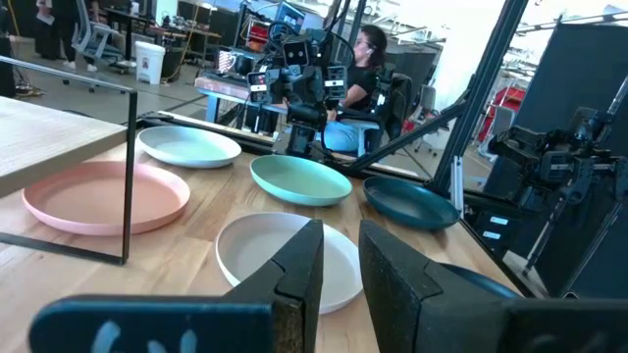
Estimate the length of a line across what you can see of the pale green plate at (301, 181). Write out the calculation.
True span ~ 19.2 cm
Edges: (250, 169), (349, 193)
Span in the image = sqrt((349 - 250)**2 + (193 - 169)**2) = 102 px
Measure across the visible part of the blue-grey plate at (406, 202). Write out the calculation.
True span ~ 19.0 cm
Edges: (364, 189), (456, 220)
Span in the image = sqrt((456 - 364)**2 + (220 - 189)**2) = 97 px
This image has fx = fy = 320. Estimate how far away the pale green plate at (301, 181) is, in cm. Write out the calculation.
Depth = focal length * true span / span in the image = 320 * 19.2 / 102 = 60.2 cm
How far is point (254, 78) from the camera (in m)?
0.60
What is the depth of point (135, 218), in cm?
40.7
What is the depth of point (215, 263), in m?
0.37
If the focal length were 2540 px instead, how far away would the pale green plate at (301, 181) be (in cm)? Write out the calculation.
Depth = focal length * true span / span in the image = 2540 * 19.2 / 102 = 478.1 cm
